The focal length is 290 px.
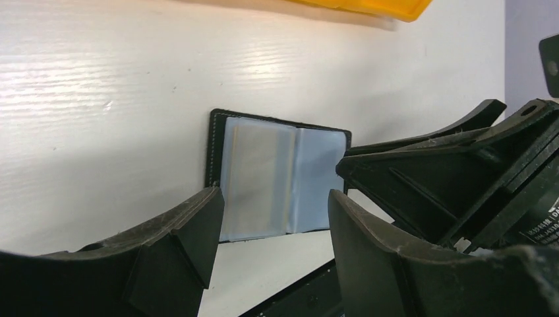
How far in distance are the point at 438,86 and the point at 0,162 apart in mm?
472

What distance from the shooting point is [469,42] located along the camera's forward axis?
1.520 ft

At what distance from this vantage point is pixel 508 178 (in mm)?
154

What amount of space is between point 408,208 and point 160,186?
0.552 ft

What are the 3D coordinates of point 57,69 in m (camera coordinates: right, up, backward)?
(-0.128, 0.052, -0.160)

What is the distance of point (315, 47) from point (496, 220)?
0.20 metres

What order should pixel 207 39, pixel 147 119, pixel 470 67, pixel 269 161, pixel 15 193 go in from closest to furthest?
pixel 15 193, pixel 147 119, pixel 207 39, pixel 269 161, pixel 470 67

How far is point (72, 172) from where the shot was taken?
0.549 ft

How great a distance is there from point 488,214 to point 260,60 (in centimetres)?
19.5

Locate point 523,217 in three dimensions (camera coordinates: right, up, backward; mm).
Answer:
(144, -33, -169)

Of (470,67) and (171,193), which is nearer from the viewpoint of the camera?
(171,193)

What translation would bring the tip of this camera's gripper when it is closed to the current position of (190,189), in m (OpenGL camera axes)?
(-0.063, -0.004, -0.061)

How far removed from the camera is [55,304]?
47 mm

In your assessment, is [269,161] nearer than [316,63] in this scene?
Yes

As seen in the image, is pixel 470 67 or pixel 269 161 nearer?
pixel 269 161

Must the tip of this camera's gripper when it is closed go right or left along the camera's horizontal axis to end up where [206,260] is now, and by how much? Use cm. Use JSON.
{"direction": "left", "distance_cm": 2.8}

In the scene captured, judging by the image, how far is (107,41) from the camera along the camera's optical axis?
17.3 centimetres

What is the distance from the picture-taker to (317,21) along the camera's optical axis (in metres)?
0.27

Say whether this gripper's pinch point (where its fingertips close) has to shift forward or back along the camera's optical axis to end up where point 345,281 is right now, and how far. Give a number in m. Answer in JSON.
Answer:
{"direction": "back", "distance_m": 0.044}

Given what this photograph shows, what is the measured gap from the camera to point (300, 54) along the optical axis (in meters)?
0.26

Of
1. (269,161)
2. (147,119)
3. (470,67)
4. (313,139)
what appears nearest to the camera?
(147,119)

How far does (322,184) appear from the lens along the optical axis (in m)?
0.28

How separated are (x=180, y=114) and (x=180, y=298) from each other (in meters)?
0.14

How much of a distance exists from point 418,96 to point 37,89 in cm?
39.3

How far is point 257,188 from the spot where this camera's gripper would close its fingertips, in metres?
0.09

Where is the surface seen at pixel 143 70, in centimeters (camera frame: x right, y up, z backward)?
(-9.1, 6.0, -18.5)

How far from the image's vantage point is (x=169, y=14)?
7.58 inches
